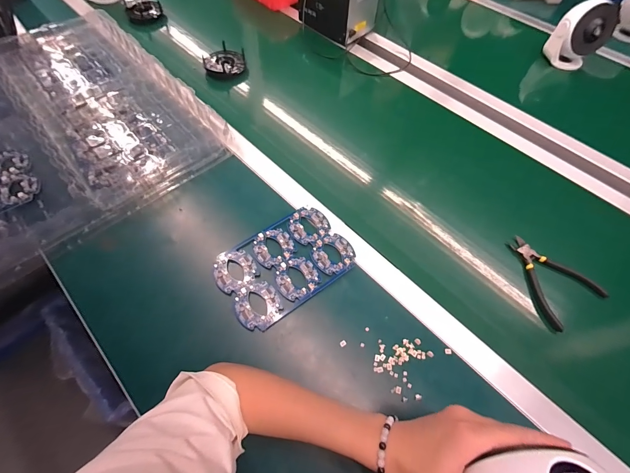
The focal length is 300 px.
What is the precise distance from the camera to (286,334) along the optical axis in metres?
0.428

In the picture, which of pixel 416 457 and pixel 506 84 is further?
pixel 506 84

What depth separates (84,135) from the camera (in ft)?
1.939

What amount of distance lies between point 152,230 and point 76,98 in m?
0.348

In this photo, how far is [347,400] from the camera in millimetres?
391

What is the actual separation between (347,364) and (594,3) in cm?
99.8

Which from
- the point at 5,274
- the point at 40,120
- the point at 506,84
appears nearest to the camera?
the point at 5,274

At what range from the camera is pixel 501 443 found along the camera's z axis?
0.719 ft

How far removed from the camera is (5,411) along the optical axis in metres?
1.015

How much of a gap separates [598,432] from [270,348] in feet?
3.501

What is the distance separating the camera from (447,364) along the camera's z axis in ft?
1.352

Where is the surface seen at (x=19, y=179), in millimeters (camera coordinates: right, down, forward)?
(-493, -95, 503)

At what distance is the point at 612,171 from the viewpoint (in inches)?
24.66

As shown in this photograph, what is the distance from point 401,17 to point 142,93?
1513mm

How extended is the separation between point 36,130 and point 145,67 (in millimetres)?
261

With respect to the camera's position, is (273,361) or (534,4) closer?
(273,361)

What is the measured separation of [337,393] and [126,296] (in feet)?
1.190

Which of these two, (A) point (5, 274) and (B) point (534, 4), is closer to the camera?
(A) point (5, 274)

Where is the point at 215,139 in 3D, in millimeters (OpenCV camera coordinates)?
(-185, -180, 561)

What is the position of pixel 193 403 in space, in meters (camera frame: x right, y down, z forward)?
(-0.108, 0.149, 0.268)

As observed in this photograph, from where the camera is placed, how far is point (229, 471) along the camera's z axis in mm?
252

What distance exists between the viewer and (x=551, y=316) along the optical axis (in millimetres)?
450

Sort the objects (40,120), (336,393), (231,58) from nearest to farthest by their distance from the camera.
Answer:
1. (336,393)
2. (40,120)
3. (231,58)
